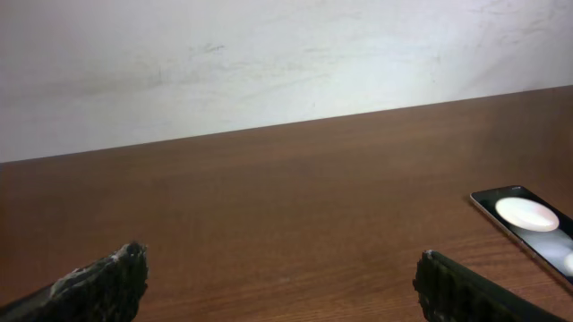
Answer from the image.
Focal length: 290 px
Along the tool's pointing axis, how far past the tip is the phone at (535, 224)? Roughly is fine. 7in
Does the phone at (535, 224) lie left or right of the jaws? Right
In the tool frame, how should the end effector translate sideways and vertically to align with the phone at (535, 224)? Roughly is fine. Right: 11in, then down: 5in
